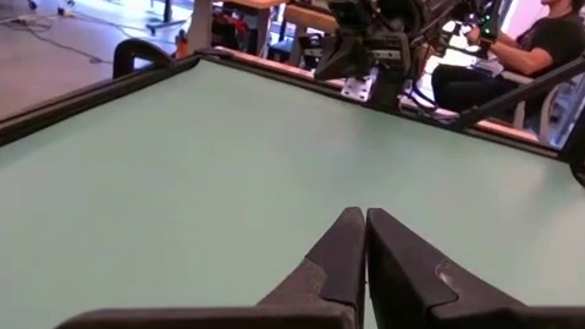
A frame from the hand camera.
Let me know the depth of the spot at pixel 225,283. Give it in cm. Answer in JSON.
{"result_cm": 30.5}
I'm wondering how far the spot at pixel 131,294 is from the spot at pixel 258,294. Give it in cm. Answer in JSON.
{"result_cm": 8.7}
Would the spot at pixel 131,294 be more than 40 centimeters from the camera in this shot? Answer in JSON.
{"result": false}
So how far away from us is the spot at pixel 39,131 in this picture in cm? Answer in JSON.
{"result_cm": 44.4}
i need the depth for the spot at pixel 461,261
Give it in cm. Answer in JSON.
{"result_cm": 38.5}
What distance separates the spot at pixel 253,98 from the camera in cm? Answer in JSON.
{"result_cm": 68.4}
Compute the depth of the spot at pixel 258,294 in camera coordinates. Give it in cm. Answer in JSON.
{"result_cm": 30.1}
Find the real distance, not the image one, between the spot at pixel 39,131 and the spot at pixel 340,247. Give it in cm. Answer in JSON.
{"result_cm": 46.2}
